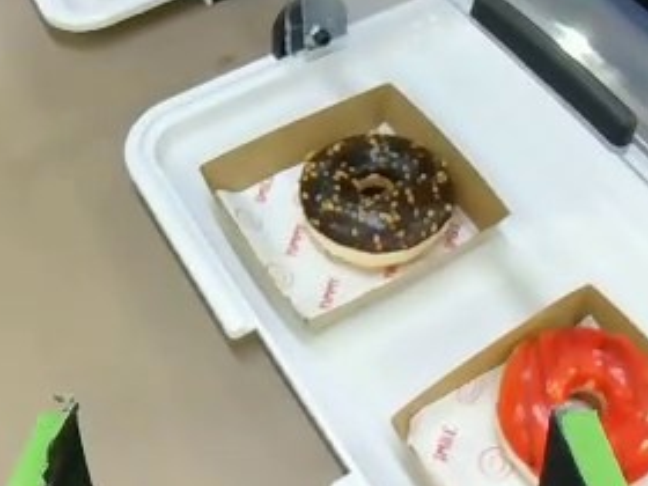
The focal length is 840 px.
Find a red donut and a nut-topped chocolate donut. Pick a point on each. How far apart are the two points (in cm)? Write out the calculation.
Red donut: pixel (598, 366), depth ~ 41.0 cm
Nut-topped chocolate donut: pixel (376, 190), depth ~ 49.5 cm
Difference across the image ~ 14.3 cm
Depth difference = 49.5 - 41.0 = 8.5 cm
Distance = sqrt(difference across the image**2 + depth difference**2) = sqrt(14.3**2 + 8.5**2) = 16.6 cm
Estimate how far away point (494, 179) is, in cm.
53.2
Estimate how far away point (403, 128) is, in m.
0.542
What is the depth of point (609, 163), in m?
0.536
